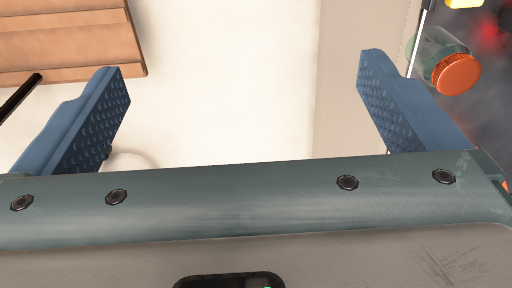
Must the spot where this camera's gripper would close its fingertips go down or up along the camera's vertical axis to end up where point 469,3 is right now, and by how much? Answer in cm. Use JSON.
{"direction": "up", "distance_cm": 15.8}

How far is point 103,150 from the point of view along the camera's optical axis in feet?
0.44

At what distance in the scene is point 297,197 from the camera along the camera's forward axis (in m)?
0.07

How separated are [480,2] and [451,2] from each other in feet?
0.12

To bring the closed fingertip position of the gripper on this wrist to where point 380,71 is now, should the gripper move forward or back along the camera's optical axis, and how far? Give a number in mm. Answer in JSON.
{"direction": "back", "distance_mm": 24}

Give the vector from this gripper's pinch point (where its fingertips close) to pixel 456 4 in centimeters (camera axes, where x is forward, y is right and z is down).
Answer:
(29.4, 27.9, -15.7)

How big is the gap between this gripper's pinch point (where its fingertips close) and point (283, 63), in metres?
1.36

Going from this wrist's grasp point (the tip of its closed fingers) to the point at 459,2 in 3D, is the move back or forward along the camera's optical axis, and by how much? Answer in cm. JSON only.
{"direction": "forward", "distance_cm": 29.3}

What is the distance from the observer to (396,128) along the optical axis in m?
0.12

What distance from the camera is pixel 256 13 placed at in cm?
133.1

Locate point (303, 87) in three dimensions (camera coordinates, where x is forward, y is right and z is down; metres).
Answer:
(1.556, 0.220, -0.262)

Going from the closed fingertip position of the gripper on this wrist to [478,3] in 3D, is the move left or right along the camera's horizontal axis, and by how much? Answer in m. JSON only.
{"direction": "right", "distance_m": 0.309}

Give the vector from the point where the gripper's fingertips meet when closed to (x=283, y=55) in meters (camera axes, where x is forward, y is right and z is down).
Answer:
(1.290, 0.126, -0.350)

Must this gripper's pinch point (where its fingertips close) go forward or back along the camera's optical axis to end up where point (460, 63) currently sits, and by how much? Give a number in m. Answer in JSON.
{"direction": "forward", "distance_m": 0.281}

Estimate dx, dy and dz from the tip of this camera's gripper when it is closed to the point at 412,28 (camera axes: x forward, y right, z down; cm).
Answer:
(37.5, 25.7, -15.2)

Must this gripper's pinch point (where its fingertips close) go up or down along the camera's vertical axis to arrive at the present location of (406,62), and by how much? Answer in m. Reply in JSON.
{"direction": "up", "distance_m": 0.105}

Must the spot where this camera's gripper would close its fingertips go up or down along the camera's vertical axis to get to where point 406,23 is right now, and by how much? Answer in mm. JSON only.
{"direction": "up", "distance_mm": 167}

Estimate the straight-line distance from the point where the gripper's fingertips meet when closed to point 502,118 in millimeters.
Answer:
675
